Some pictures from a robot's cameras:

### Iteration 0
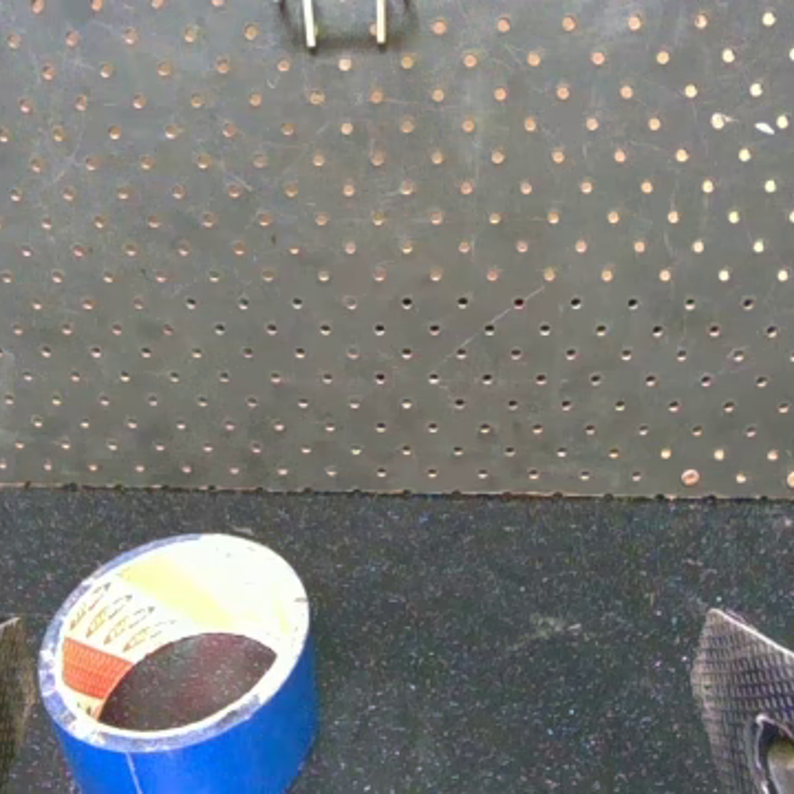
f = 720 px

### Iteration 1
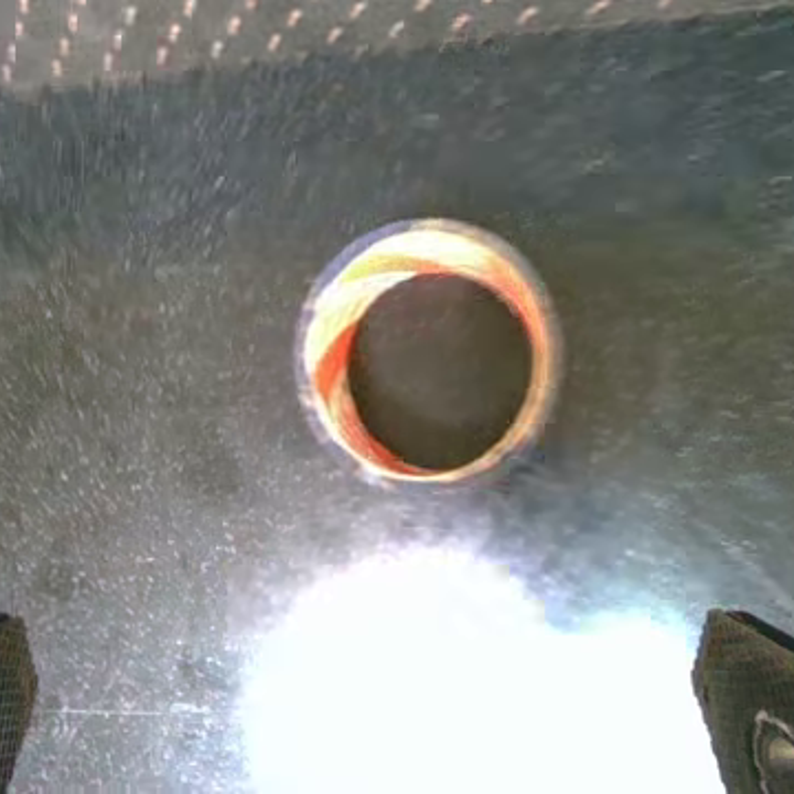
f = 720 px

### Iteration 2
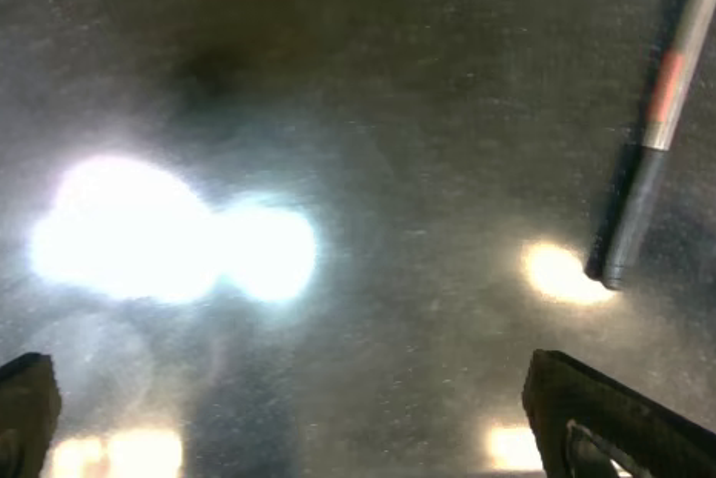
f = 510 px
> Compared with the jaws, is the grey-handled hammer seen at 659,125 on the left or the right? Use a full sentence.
To bring the tool in line with the grey-handled hammer seen at 659,125, nudge it right.
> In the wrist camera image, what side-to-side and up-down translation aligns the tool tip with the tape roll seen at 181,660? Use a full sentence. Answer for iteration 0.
Before approaching the tape roll seen at 181,660, the arm must first move 76 millimetres left and 155 millimetres down.
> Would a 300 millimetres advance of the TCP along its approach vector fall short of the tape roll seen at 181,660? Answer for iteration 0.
No.
